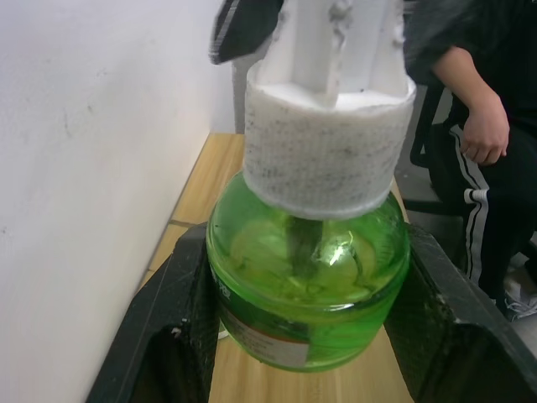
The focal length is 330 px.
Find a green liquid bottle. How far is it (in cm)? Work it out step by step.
Location: (274, 301)
Opposite edges: (211, 264), (398, 290)
Size in the image = √((398 - 211)² + (290 - 264)²) = 189 px
Real size ≈ 3.7 cm
Depth = focal length · real size / size in the image = 330 · 3.7 / 189 = 6.5 cm
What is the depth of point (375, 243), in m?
0.06
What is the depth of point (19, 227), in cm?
18.8
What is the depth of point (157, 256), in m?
0.36
